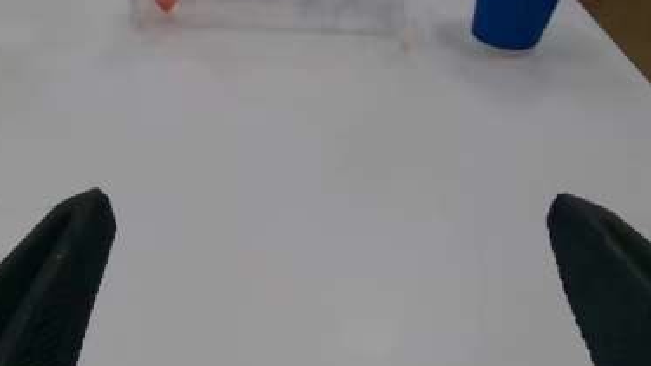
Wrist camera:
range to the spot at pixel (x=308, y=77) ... 0.461 m
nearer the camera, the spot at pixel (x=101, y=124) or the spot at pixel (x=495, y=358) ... the spot at pixel (x=495, y=358)
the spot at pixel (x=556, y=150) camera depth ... 0.408 m
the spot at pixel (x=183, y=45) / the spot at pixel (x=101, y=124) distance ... 0.127 m
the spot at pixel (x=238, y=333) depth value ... 0.264 m
